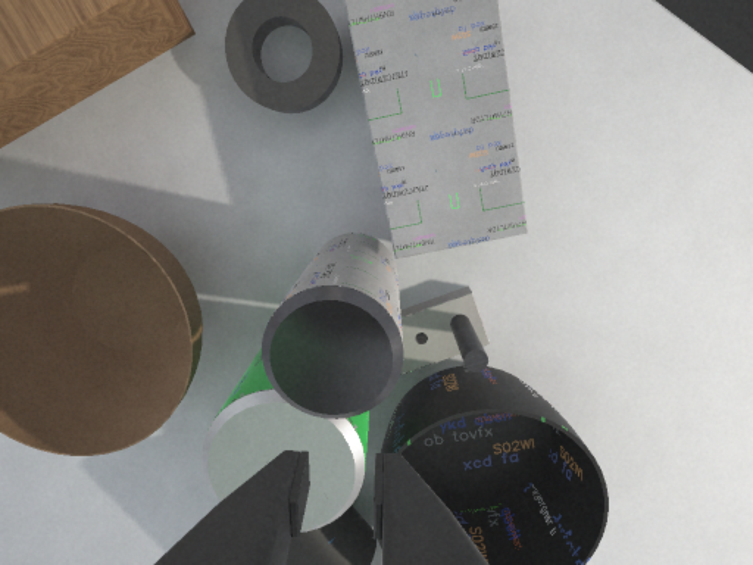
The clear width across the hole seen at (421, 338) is 0.008m.
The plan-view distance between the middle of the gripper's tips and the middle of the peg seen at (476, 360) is 0.059m.
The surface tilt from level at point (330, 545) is 40 degrees.
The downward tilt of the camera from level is 76 degrees.
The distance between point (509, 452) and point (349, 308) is 0.216m.
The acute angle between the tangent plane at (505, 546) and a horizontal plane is 84 degrees.
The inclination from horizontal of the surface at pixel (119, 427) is 75 degrees.
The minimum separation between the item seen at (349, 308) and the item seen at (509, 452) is 0.050m.
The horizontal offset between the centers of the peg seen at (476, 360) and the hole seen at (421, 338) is 0.025m.
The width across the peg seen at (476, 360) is 0.012m.
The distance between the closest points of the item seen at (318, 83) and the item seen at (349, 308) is 0.074m.
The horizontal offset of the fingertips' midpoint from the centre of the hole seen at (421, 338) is 0.044m.
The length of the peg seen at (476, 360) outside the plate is 0.056m.
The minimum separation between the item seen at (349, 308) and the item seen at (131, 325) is 0.052m.
